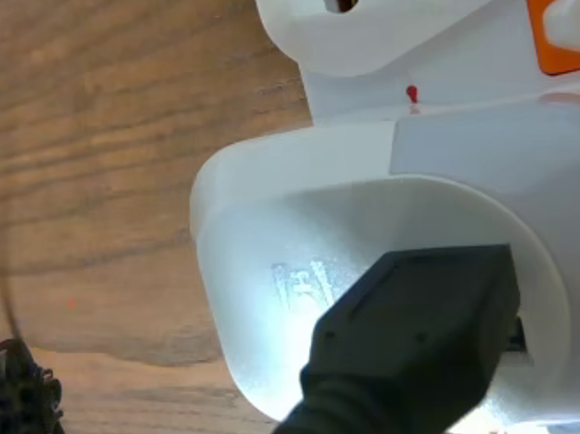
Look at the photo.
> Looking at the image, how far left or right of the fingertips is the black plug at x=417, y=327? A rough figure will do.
0.01 m right
